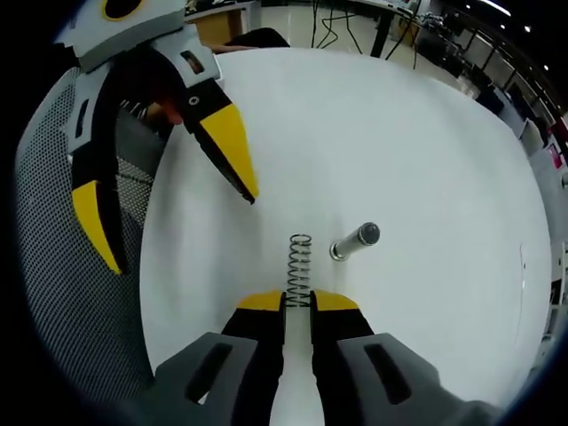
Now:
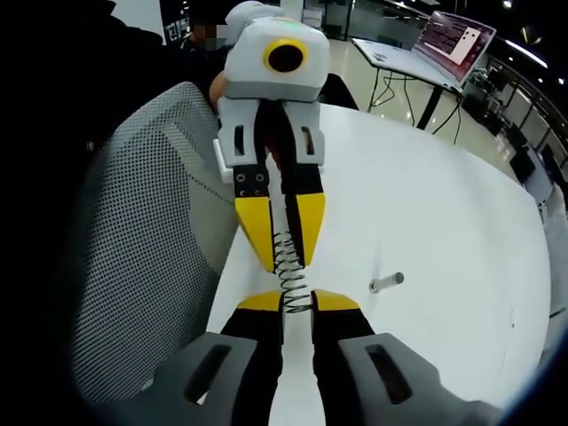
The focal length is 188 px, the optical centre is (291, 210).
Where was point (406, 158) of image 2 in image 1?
[353, 81]
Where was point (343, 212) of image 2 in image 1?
[272, 153]
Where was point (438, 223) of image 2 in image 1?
[414, 148]
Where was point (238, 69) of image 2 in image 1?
moved
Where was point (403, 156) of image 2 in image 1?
[350, 80]
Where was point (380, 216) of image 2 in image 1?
[327, 147]
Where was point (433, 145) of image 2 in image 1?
[387, 70]
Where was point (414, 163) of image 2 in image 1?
[366, 86]
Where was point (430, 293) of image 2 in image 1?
[426, 243]
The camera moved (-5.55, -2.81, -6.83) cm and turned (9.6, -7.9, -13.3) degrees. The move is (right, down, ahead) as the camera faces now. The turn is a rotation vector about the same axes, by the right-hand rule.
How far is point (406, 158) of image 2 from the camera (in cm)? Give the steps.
Same point in image 1: (353, 81)
Lens distortion: too large to triangulate
Depth by eye ~ 31.1 cm
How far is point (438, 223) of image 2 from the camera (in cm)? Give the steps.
Same point in image 1: (414, 148)
Lens distortion: too large to triangulate
Depth by eye ~ 23.9 cm
